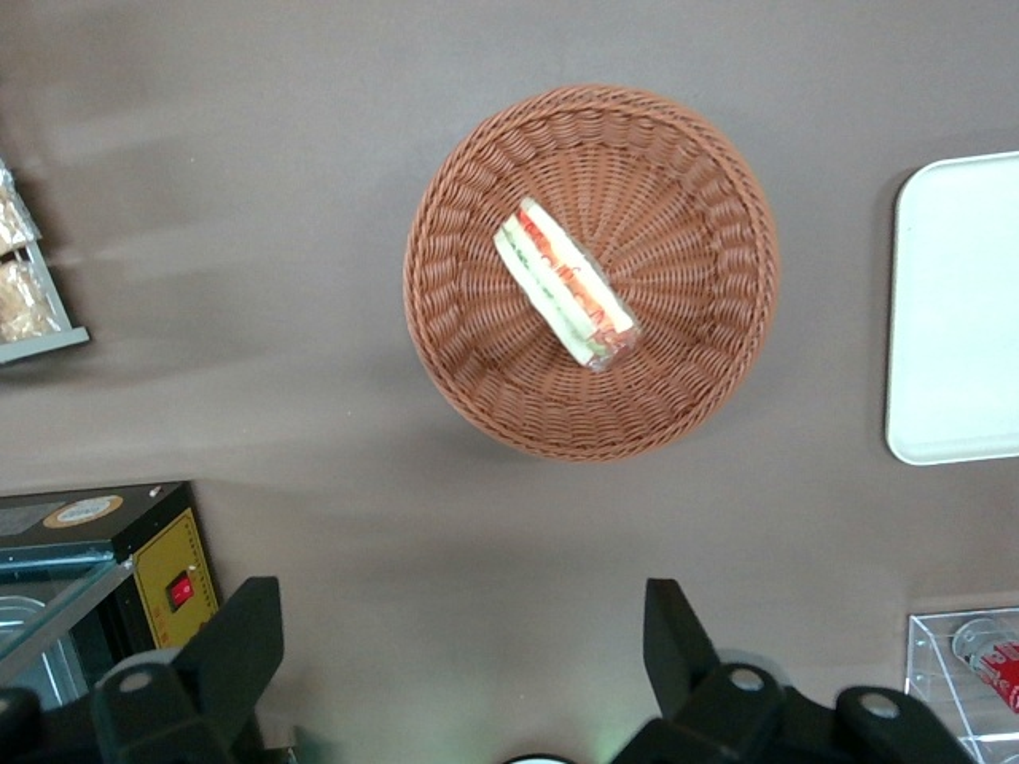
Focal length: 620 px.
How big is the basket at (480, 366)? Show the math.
Real size ≈ 29.2 cm
Opposite edges: (590, 86), (590, 460)
Apparent size = 460 - 86 = 374 px
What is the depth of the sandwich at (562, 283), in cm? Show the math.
Real size ≈ 5.4 cm
Opposite edges: (533, 306), (593, 261)
Apparent size = √((593 - 533)² + (306 - 261)²) = 75 px
Depth = focal length · real size / apparent size = 620 · 5.4 / 75 = 44.6 cm
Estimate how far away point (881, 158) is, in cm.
50.3
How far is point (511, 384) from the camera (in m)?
0.551
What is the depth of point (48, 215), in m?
0.536
